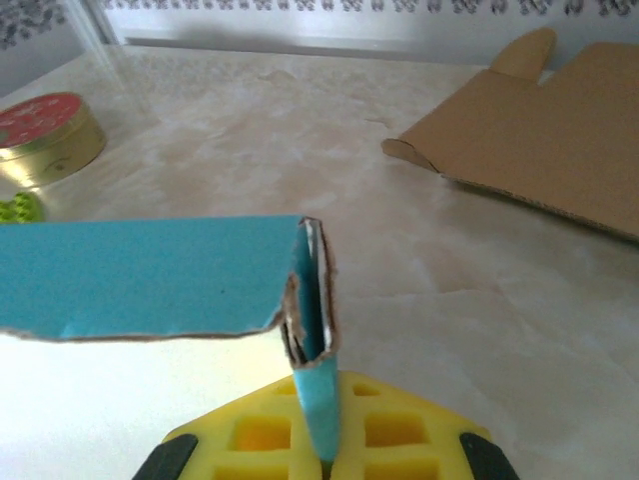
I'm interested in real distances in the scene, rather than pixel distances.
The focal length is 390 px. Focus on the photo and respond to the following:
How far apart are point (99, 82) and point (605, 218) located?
0.552 metres

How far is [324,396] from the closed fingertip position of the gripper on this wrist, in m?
0.037

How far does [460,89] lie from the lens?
1.093 ft

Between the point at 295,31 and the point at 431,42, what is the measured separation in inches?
6.61

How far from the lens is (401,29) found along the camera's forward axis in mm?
408

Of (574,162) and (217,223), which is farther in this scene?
(574,162)

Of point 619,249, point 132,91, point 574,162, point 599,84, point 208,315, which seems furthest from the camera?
point 132,91

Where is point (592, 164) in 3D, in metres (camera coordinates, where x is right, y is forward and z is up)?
(0.173, 0.247, 0.051)

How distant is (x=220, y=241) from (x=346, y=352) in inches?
5.63

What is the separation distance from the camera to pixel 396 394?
78 millimetres

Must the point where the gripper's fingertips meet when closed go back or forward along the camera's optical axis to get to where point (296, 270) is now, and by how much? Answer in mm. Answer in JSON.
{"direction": "back", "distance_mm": 36}

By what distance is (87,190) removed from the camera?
0.326 metres

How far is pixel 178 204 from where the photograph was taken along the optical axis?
29.3 centimetres

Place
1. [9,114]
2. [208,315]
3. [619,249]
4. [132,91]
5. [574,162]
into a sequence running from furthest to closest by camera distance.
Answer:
1. [132,91]
2. [9,114]
3. [574,162]
4. [619,249]
5. [208,315]

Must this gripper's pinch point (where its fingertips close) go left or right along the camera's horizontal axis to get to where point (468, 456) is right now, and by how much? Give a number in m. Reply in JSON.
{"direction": "right", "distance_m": 0.021}

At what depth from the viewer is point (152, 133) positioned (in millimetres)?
376

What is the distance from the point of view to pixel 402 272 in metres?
0.219

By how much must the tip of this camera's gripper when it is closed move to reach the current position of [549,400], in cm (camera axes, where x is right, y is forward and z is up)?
(9.5, 6.9, -3.0)

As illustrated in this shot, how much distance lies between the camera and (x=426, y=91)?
34.8 cm

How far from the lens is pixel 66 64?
1.847 feet

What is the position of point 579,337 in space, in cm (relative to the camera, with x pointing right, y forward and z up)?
(11.9, 17.8, -4.3)

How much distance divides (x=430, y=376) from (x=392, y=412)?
116 mm

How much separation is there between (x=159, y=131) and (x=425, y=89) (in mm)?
253

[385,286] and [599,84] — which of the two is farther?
[599,84]

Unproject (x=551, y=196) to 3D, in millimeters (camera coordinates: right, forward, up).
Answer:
(139, 234, 29)

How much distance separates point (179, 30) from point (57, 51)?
0.676 feet

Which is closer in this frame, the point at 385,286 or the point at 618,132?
the point at 385,286
